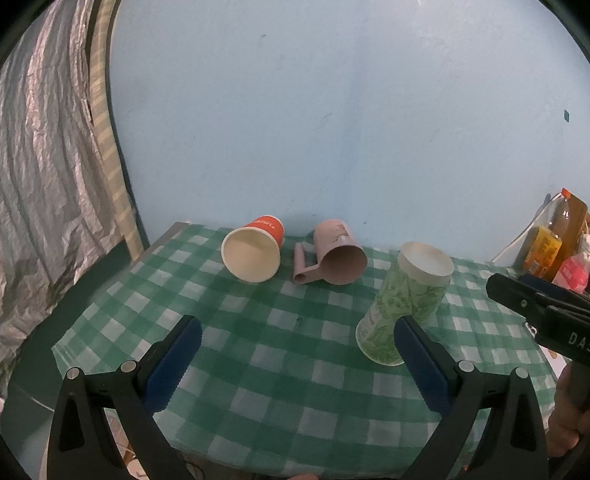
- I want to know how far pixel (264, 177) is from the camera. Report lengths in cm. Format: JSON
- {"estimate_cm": 41.9}
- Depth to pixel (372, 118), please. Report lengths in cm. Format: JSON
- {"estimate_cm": 33.9}
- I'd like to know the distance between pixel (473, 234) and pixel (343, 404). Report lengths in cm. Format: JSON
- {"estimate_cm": 45.1}
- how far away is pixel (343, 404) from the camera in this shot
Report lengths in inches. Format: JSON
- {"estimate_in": 7.4}
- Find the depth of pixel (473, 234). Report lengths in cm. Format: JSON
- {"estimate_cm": 40.8}
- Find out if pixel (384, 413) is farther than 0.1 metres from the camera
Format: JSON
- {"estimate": true}
